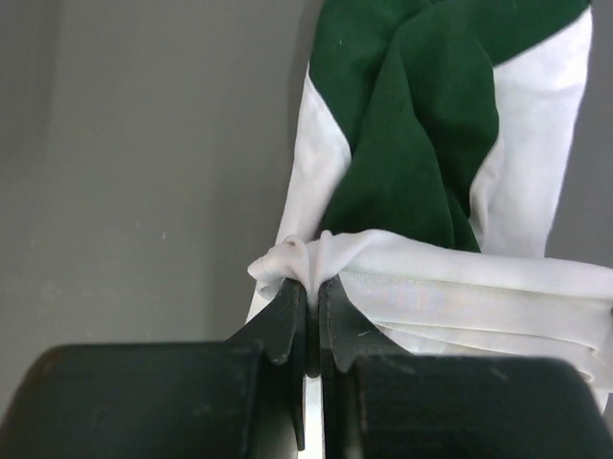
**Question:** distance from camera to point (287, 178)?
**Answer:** Around 21.1 centimeters.

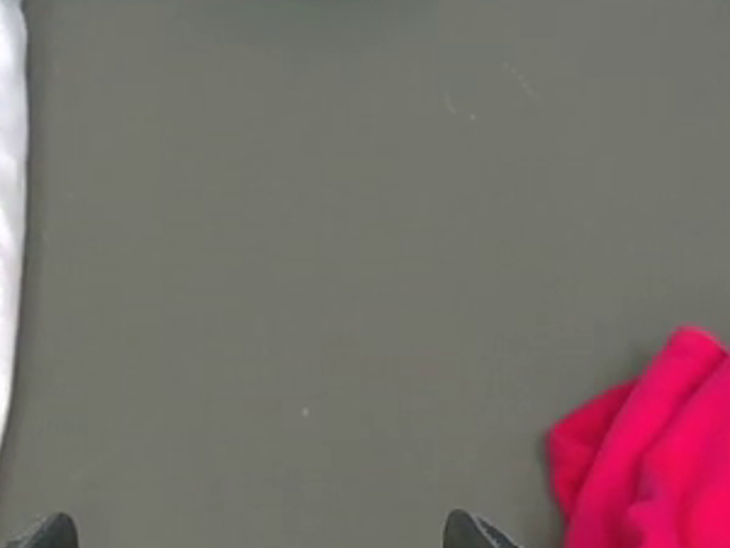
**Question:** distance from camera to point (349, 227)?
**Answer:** Around 48.9 centimeters.

